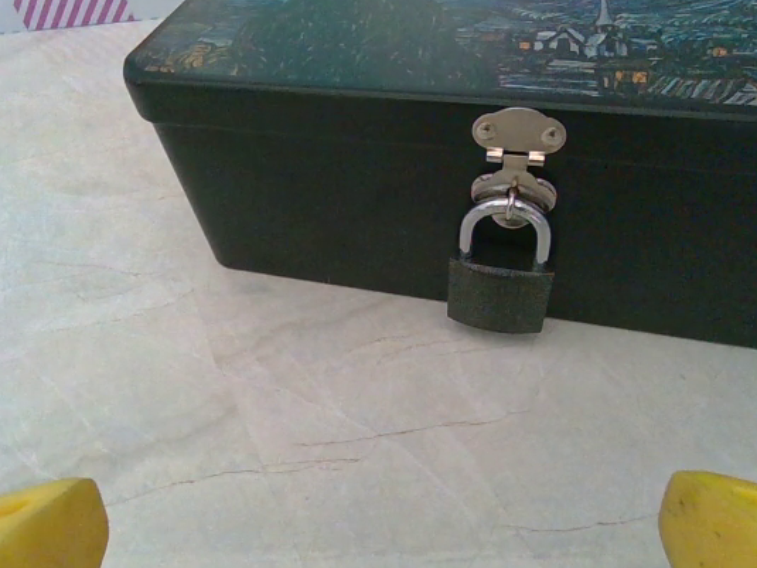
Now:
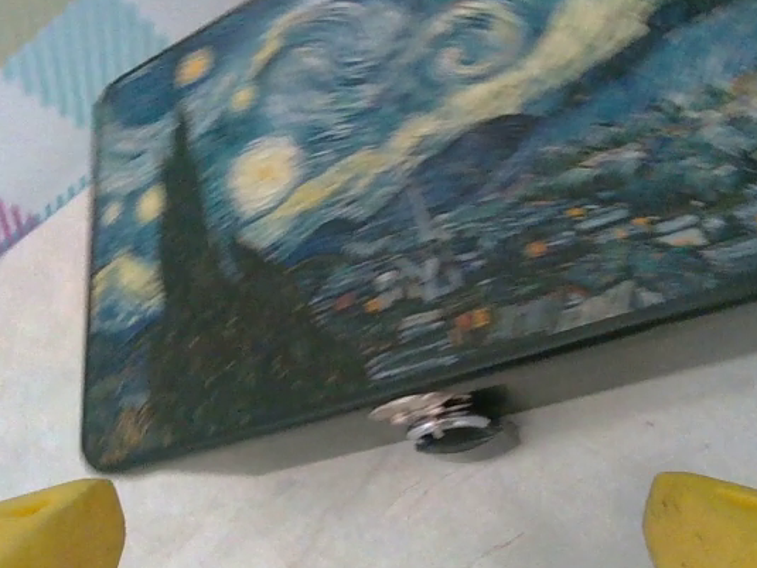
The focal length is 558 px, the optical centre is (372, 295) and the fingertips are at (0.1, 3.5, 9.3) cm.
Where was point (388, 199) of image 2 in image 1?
out of view
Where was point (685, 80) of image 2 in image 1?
out of view
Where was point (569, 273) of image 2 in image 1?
[749, 72]
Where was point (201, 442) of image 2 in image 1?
[273, 81]
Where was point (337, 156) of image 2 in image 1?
out of view
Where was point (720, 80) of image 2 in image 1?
out of view
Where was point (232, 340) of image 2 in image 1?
[353, 32]
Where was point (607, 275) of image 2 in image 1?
out of view
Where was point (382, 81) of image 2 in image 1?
out of view
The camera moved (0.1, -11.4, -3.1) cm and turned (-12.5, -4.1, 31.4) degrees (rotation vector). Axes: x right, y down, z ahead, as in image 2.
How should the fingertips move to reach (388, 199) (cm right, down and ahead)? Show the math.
Match in image 1: out of view, so can't triangulate
Depth ≈ 16.8 cm
Right of the camera = (x - centre x) · depth / focal length = (388 - 372) · 16.8 / 558 = 0.5 cm
Down from the camera = (y - centre y) · depth / focal length = (199 - 295) · 16.8 / 558 = -2.9 cm
Offset = (right, down, depth) - fingertips = (0.5, -2.9, 16.8) - (0.1, 3.5, 9.3) = (0.4, -6.4, 7.5) cm
Between the fingers? no
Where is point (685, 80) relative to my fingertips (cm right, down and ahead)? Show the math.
Match in image 1: out of view, so can't triangulate
Depth ≈ 14.0 cm
Right of the camera ≈ 8.0 cm
Down from the camera ≈ -5.5 cm
Offset = (right, down, depth) - fingertips = (8.0, -5.5, 14.0) - (0.1, 3.5, 9.3) = (7.9, -9.0, 4.7) cm
Between the fingers? no
